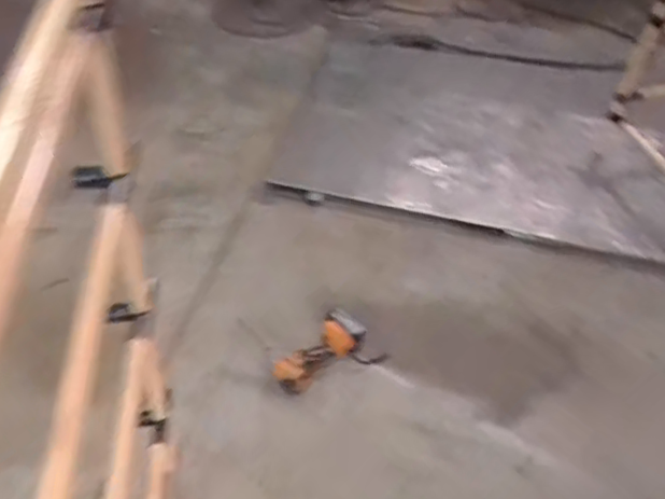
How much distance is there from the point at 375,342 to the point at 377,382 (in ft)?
0.385

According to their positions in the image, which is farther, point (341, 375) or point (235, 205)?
point (235, 205)

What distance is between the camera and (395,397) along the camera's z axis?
5.545 feet

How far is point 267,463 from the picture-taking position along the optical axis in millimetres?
1496

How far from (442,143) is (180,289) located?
1.037m

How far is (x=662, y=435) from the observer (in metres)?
1.732

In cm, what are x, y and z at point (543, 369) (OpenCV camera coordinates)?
(56.2, 31.9, 184.4)

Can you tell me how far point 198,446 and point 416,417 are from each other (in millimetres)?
521

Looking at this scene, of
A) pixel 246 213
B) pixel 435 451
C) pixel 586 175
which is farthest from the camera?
pixel 586 175

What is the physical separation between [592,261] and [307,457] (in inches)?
43.30

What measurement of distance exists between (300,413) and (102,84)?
98.9 centimetres

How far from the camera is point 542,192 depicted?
2220 mm

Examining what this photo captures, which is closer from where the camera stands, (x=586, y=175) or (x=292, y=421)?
(x=292, y=421)

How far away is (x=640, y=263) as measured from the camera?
210.3 cm

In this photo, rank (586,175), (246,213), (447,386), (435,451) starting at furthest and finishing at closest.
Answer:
1. (586,175)
2. (246,213)
3. (447,386)
4. (435,451)

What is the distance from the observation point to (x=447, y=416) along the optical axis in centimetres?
164.6

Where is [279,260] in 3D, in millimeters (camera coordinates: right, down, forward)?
(-158, 32, 2037)

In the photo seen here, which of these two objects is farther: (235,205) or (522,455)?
(235,205)

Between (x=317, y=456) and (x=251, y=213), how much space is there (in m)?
0.770

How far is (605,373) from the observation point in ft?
5.991

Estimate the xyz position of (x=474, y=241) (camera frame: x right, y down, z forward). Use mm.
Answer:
(445, -23, 2188)

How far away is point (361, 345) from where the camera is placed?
1.772m

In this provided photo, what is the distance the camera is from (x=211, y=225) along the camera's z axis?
2.086 metres
